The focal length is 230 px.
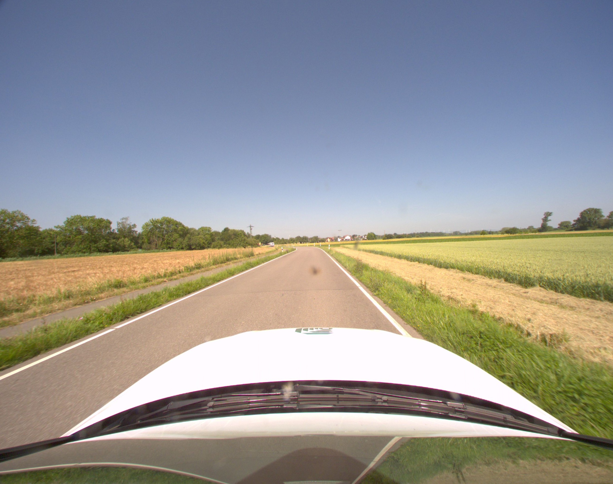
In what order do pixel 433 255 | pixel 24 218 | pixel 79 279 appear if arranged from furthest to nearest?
1. pixel 24 218
2. pixel 433 255
3. pixel 79 279

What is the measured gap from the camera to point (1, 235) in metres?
59.3

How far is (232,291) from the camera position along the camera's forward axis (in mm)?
7776

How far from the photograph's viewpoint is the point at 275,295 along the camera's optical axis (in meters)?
6.65

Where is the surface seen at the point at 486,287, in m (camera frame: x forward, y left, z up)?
(9.26, -7.09, -1.86)

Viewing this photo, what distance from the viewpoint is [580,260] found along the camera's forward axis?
42.6 ft

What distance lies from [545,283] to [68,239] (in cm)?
10979

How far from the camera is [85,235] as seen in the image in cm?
7763

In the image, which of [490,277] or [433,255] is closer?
[490,277]

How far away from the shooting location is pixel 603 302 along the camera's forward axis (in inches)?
249

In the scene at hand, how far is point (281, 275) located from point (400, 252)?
1629cm

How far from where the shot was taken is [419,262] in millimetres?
18332

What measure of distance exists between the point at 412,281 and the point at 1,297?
1379 cm

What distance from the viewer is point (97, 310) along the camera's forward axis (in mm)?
6059

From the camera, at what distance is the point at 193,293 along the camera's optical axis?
25.4 feet

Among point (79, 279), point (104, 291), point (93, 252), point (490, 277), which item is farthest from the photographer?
point (93, 252)

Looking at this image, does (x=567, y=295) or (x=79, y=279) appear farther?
(x=79, y=279)

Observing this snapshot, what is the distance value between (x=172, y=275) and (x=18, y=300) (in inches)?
298

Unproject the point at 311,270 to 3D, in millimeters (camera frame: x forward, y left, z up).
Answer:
(11914, -21, -1558)

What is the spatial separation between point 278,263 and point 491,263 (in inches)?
517

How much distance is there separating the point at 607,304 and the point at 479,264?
620 centimetres

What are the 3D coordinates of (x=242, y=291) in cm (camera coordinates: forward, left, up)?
(753, 223, -164)

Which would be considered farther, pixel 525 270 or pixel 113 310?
pixel 525 270
